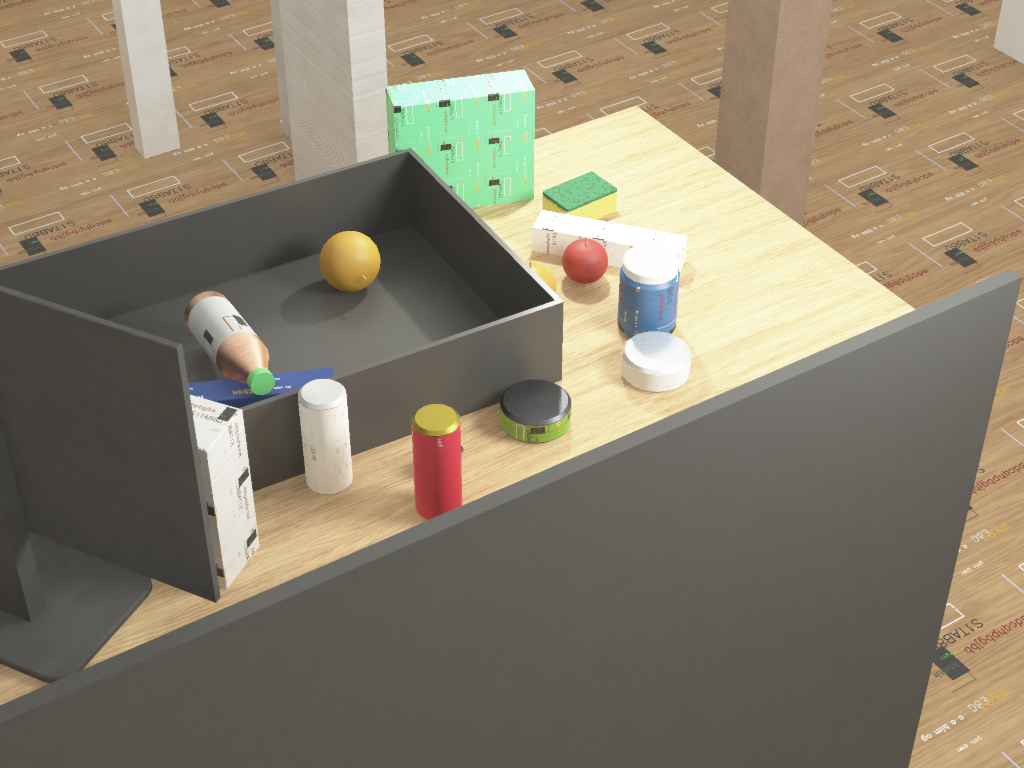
Do you think the sponge at (x=582, y=197) or the can at (x=325, y=436) is closer to the camera? Use a full sentence.

The nearer to the camera, of the sponge at (x=582, y=197) and the can at (x=325, y=436), is the can.

Do you think the jar at (x=648, y=290) or the spot at (x=957, y=643) is closer to the camera? Use a full sentence.

The nearer to the camera, of the jar at (x=648, y=290) and the spot at (x=957, y=643), is the jar at (x=648, y=290).

Do you think the spot at (x=307, y=649) or the spot at (x=648, y=121) is closer to the camera? Use a full sentence.

The nearer to the camera, of the spot at (x=307, y=649) and the spot at (x=648, y=121), is the spot at (x=307, y=649).

Do you think the spot at (x=480, y=238) or the spot at (x=264, y=671) is closer to the camera? Use a full sentence.

The nearer to the camera, of the spot at (x=480, y=238) and the spot at (x=264, y=671), is the spot at (x=264, y=671).

Do you think the spot at (x=658, y=177) or the spot at (x=808, y=86) is closer to the camera? Use a full sentence.

The nearer to the camera, of the spot at (x=658, y=177) and the spot at (x=808, y=86), is the spot at (x=658, y=177).

